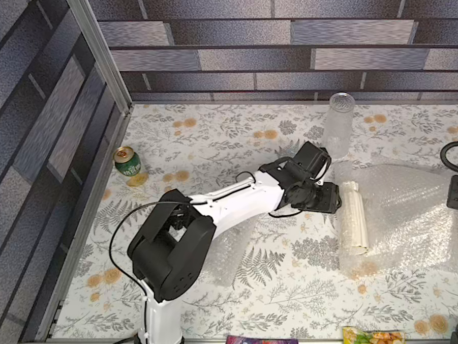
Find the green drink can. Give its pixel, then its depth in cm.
(127, 162), 95.4 cm
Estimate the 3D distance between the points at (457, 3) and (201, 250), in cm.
93.4
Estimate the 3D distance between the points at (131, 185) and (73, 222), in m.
0.17
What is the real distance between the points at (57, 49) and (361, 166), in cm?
85.5
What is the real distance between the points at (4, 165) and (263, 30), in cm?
70.2
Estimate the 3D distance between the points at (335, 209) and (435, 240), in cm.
24.6
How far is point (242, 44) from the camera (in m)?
1.10
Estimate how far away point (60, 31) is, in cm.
92.5
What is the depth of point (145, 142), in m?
1.14
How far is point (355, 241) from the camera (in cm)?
87.2
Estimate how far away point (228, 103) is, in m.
1.25
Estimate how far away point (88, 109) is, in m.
1.05
